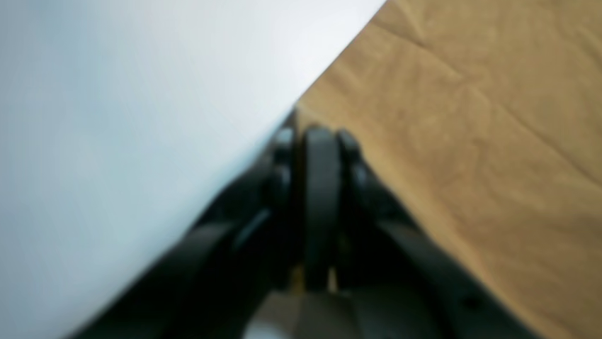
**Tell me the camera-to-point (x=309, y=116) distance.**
Roughly 196 mm.

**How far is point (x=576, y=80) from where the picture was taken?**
Roughly 221 mm from the viewpoint.

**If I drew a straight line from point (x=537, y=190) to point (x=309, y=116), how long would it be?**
~127 mm

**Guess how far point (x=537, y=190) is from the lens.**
201 mm, roughly.

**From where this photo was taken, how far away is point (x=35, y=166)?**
It's 174 mm away.

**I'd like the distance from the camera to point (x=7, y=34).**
About 185 mm from the camera.

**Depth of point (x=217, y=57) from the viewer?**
Approximately 199 mm.

